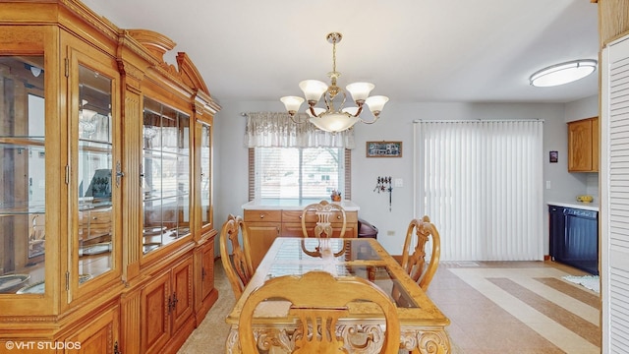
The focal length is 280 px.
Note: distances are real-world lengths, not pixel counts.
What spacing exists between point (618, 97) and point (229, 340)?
2319mm

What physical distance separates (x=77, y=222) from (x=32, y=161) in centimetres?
32

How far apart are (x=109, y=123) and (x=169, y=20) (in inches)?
41.9

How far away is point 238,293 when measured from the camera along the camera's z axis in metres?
1.42

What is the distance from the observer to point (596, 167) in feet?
13.0

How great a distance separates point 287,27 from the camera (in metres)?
2.19

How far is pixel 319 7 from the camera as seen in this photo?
1928 mm

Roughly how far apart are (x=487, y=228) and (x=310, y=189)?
111 inches

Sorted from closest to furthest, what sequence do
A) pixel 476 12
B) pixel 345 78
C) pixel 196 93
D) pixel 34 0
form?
pixel 34 0 → pixel 476 12 → pixel 196 93 → pixel 345 78

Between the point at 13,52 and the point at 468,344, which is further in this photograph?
the point at 468,344

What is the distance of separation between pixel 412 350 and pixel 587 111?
16.1 ft

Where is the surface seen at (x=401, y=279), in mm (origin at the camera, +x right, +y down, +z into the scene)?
(495, 584, 1604)

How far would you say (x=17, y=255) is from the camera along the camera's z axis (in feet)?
4.09

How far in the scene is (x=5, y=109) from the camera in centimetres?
123

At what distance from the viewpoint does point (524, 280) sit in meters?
3.56

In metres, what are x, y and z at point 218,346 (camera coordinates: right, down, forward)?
(-0.74, 1.31, 2.18)

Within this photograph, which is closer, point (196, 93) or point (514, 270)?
point (196, 93)

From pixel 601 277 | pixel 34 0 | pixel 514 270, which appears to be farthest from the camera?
pixel 514 270

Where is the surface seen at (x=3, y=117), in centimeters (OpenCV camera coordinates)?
(-135, -26, 123)

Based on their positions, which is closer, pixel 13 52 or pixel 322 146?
pixel 13 52

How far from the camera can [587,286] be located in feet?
10.8

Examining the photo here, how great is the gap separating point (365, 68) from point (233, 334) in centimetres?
276

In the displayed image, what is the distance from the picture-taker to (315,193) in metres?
4.45
